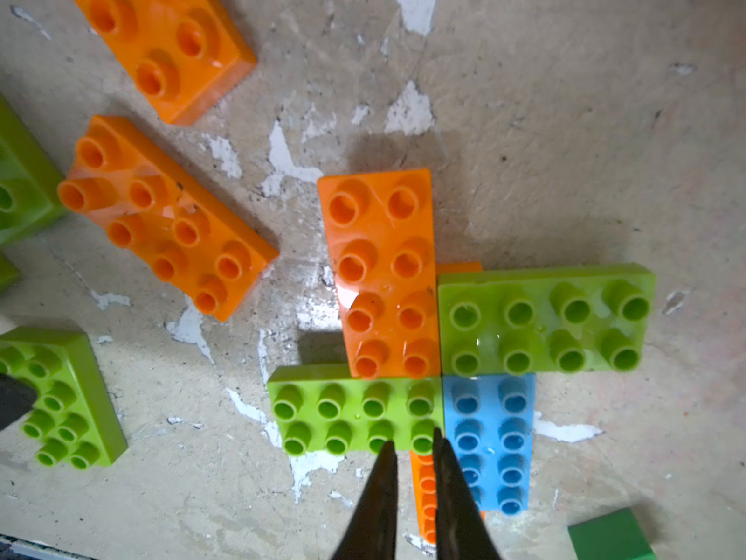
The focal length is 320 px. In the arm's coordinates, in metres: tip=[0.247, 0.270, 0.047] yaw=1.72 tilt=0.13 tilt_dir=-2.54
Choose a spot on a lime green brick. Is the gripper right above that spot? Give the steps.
Lime green brick: pixel (355, 412)
Spot straight below the gripper: (417, 416)
Gap right in the picture ≈ -0.024 m
Gap up in the picture ≈ -0.004 m
Picture right, in the arm's axes = (cos(yaw), sin(yaw)) = (cos(1.72), sin(1.72)) = (-0.149, 0.989)
Picture up, in the arm's axes = (-sin(yaw), cos(yaw)) = (-0.989, -0.149)
Move = gap right * picture right + gap up * picture up = -0.024 * (-0.149, 0.989) + (-0.004) * (-0.989, -0.149) = (0.008, -0.023) m
New position = tip + move = (0.247, 0.270) + (0.008, -0.023) = (0.255, 0.247) m
Length of the move = sqrt(0.008^2 + (-0.023)^2) = 0.024 m
Lined up (within 0.02 m)? 0.024 >= 0.02, so no
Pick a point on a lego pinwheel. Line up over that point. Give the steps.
Lego pinwheel: pixel (490, 437)
Spot straight below the gripper: (417, 416)
Gap right in the picture ≈ 0.027 m
Gap up in the picture ≈ -0.011 m
Picture right, in the arm's axes = (cos(yaw), sin(yaw)) = (cos(1.72), sin(1.72)) = (-0.149, 0.989)
Picture up, in the arm's axes = (-sin(yaw), cos(yaw)) = (-0.989, -0.149)
Move = gap right * picture right + gap up * picture up = 0.027 * (-0.149, 0.989) + (-0.011) * (-0.989, -0.149) = (0.007, 0.028) m
New position = tip + move = (0.247, 0.270) + (0.007, 0.028) = (0.254, 0.298) m
Length of the move = sqrt(0.007^2 + 0.028^2) = 0.029 m
Already lined up (within 0.02 m)? 0.029 >= 0.02, so no
